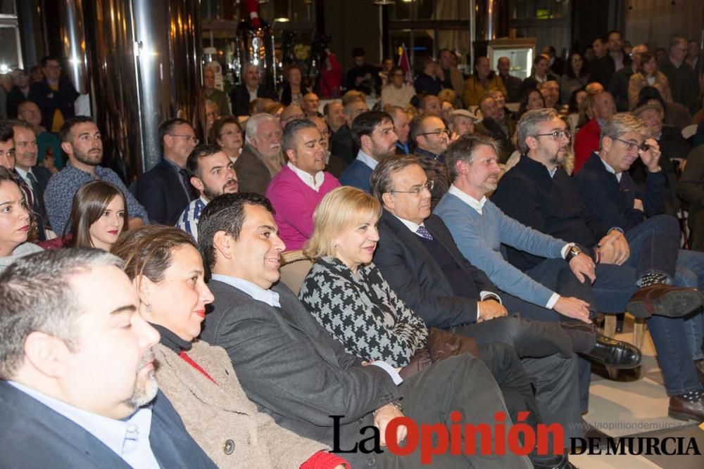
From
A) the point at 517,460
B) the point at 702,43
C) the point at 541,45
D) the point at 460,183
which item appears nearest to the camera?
the point at 517,460

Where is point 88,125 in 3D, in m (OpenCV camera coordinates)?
(-1.39, -0.57, 3.89)

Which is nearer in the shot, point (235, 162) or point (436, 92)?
point (235, 162)

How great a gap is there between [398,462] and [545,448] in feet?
2.40

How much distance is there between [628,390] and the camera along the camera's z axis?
345 centimetres

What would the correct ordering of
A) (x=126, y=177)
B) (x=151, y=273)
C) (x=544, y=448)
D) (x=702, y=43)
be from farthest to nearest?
(x=702, y=43)
(x=126, y=177)
(x=544, y=448)
(x=151, y=273)

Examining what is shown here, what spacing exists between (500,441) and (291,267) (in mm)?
988

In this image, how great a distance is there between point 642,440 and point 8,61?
10.4 m

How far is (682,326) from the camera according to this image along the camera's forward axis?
3.26m

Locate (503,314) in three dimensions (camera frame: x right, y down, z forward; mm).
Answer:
(602, 318, 2939)

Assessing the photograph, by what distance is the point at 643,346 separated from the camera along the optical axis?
400 centimetres

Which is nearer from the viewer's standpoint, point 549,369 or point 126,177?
point 549,369

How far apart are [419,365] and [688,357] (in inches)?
59.4

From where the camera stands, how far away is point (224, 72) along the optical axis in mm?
14078

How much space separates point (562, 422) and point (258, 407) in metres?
1.39

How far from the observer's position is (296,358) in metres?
1.96

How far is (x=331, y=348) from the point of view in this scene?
7.37 ft

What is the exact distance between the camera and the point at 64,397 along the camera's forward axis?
3.92 ft

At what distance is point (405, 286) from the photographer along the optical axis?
110 inches

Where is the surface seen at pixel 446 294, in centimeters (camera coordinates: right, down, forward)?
(38, 24, 296)

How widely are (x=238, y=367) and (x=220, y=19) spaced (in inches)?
560

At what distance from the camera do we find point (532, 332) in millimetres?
2701

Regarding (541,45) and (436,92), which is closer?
(436,92)
